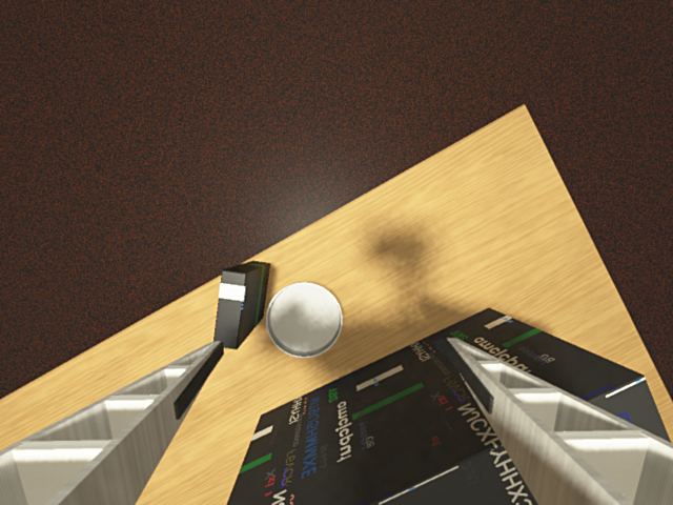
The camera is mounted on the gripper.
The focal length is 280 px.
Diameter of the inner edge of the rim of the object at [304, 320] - 6.9 cm
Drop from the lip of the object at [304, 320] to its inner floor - 0.8 cm
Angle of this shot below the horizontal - 87 deg
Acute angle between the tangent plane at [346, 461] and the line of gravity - 0 deg
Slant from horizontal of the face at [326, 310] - 0 deg
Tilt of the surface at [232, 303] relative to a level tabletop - 0 deg
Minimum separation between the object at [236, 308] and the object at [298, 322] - 0.4 cm
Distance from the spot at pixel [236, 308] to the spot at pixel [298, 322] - 9.0 cm
